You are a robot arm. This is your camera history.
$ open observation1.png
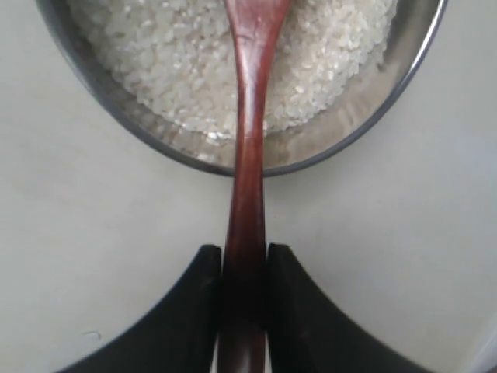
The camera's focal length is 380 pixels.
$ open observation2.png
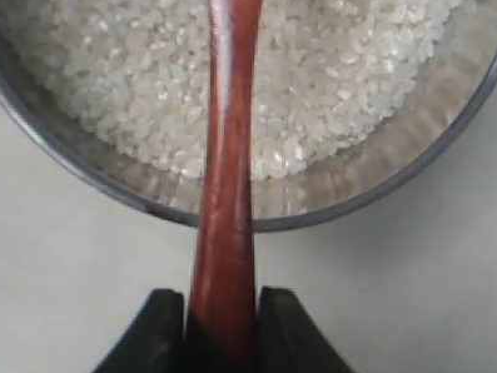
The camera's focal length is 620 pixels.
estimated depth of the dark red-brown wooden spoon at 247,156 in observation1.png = 10.4 centimeters
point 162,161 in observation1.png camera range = 17.9 centimeters
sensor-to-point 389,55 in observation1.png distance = 15.4 centimeters
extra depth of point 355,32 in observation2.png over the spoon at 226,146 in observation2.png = 6.1 centimeters
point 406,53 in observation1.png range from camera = 14.9 centimeters
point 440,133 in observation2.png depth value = 15.8 centimeters
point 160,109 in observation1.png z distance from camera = 13.0 centimeters
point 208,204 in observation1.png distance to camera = 20.1 centimeters
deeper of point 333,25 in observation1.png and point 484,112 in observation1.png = point 484,112 in observation1.png
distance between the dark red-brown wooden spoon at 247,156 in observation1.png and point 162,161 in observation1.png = 8.5 centimeters
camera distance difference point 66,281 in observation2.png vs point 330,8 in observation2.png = 2.8 centimeters
